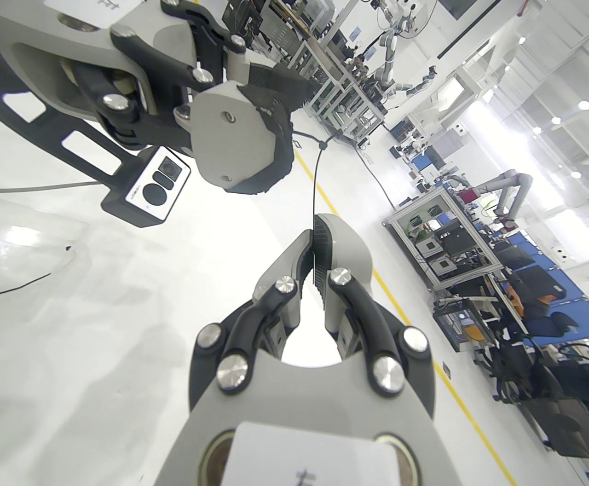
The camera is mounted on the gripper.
In this image, the depth of the surface at (261, 335) is roughly 0.07 m.
The z-distance from the camera to the surface at (300, 14) is 3.18 m.
Of the two, the surface at (94, 328) and the surface at (118, 113), the farther is the surface at (94, 328).
The distance between the lens and the surface at (345, 162) is 3.42 m.
When the surface at (416, 170) and the surface at (383, 199) are compared by distance to the camera, the closer is the surface at (383, 199).
The surface at (416, 170) lies at a distance from the surface at (300, 14) of about 4.60 m.
